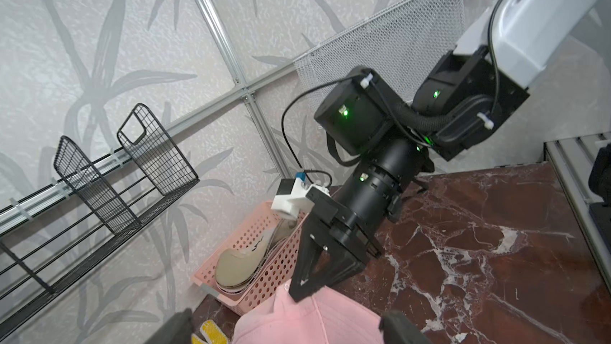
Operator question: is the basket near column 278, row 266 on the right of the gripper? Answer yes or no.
no
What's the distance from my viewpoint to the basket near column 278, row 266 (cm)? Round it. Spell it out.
fifty-three centimetres
